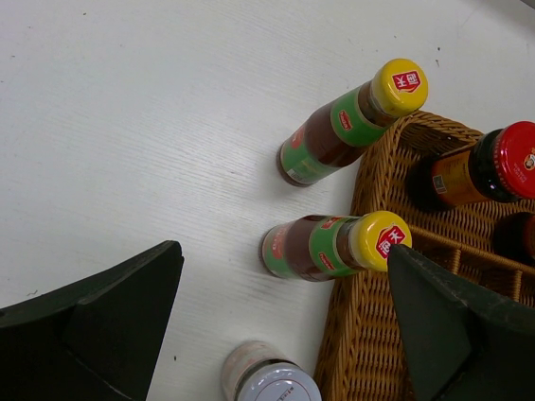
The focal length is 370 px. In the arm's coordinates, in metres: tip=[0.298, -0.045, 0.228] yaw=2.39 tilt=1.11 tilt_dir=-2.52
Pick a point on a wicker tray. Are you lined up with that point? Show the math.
Wicker tray: pixel (361, 371)
Where the gripper would land if lowered straight down: (208, 267)
Offset right in the image ≈ 0.156 m
Offset up in the image ≈ -0.103 m
Image right, in the arm's axes = (cos(yaw), sin(yaw)) = (cos(2.39), sin(2.39)) = (-0.731, 0.683)
Image up, in the arm's axes = (-sin(yaw), cos(yaw)) = (-0.683, -0.731)
Move = offset right × image right + offset up × image up = 0.156 × (-0.731, 0.683) + (-0.103) × (-0.683, -0.731) = (-0.044, 0.182) m
Target = tip + move = (0.298, -0.045) + (-0.044, 0.182) = (0.254, 0.137) m
Length of the move = √((-0.044)² + 0.182²) = 0.187 m
Lined up (within 0.02 m)? 0.187 ≥ 0.02, so no
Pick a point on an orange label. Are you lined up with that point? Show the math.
Orange label: pixel (451, 178)
Where the gripper would land if lowered straight down: (208, 267)
Offset right in the image ≈ 0.213 m
Offset up in the image ≈ 0.085 m
Image right, in the arm's axes = (cos(yaw), sin(yaw)) = (cos(2.39), sin(2.39)) = (-0.731, 0.683)
Image up, in the arm's axes = (-sin(yaw), cos(yaw)) = (-0.683, -0.731)
Move = offset right × image right + offset up × image up = 0.213 × (-0.731, 0.683) + 0.085 × (-0.683, -0.731) = (-0.214, 0.083) m
Target = tip + move = (0.298, -0.045) + (-0.214, 0.083) = (0.084, 0.038) m
Length of the move = √((-0.214)² + 0.083²) = 0.230 m
Lined up (within 0.02 m)? 0.230 ≥ 0.02, so no
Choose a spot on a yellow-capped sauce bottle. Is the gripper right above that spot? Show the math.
Yellow-capped sauce bottle: pixel (339, 130)
Where the gripper would land if lowered straight down: (208, 267)
Offset right in the image ≈ 0.069 m
Offset up in the image ≈ 0.095 m
Image right, in the arm's axes = (cos(yaw), sin(yaw)) = (cos(2.39), sin(2.39)) = (-0.731, 0.683)
Image up, in the arm's axes = (-sin(yaw), cos(yaw)) = (-0.683, -0.731)
Move = offset right × image right + offset up × image up = 0.069 × (-0.731, 0.683) + 0.095 × (-0.683, -0.731) = (-0.115, -0.022) m
Target = tip + move = (0.298, -0.045) + (-0.115, -0.022) = (0.183, -0.067) m
Length of the move = √((-0.115)² + (-0.022)²) = 0.117 m
Lined up (within 0.02 m)? 0.117 ≥ 0.02, so no
